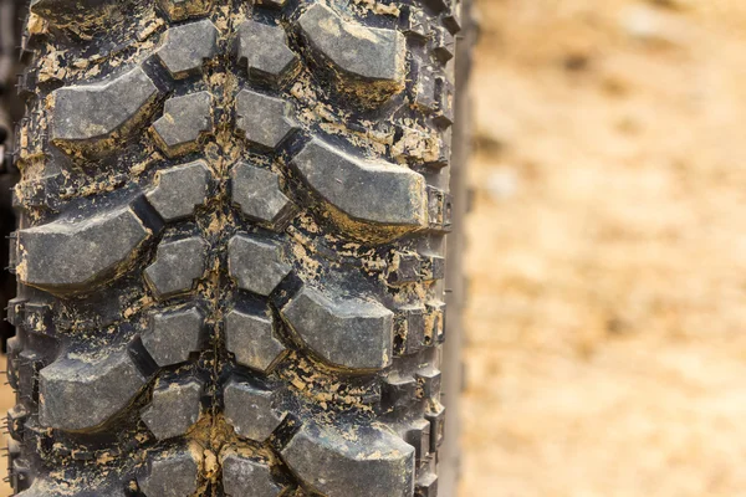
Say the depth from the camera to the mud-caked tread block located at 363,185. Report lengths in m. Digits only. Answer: 0.651
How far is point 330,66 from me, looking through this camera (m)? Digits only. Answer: 0.656
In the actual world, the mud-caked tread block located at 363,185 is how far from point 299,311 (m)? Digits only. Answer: 0.087
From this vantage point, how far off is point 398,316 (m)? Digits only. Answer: 0.681
